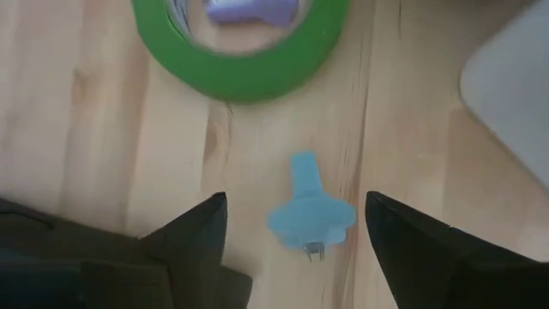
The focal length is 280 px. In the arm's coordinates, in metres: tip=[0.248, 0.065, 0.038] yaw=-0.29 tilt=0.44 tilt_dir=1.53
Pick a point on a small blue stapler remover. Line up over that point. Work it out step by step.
Small blue stapler remover: pixel (310, 214)
Spot straight below the gripper: (299, 201)
Gap right in the picture ≈ 0.005 m
Gap up in the picture ≈ -0.005 m
Picture right, in the arm's axes = (cos(yaw), sin(yaw)) = (cos(-0.29), sin(-0.29)) = (0.958, -0.286)
Picture up, in the arm's axes = (-sin(yaw), cos(yaw)) = (0.286, 0.958)
Move = gap right × picture right + gap up × picture up = 0.005 × (0.958, -0.286) + (-0.005) × (0.286, 0.958) = (0.003, -0.006) m
New position = tip + move = (0.248, 0.065) + (0.003, -0.006) = (0.251, 0.059) m
Length of the move = √(0.003² + (-0.006)²) = 0.007 m
Already lined up (within 0.02 m)? 0.007 < 0.02, so yes
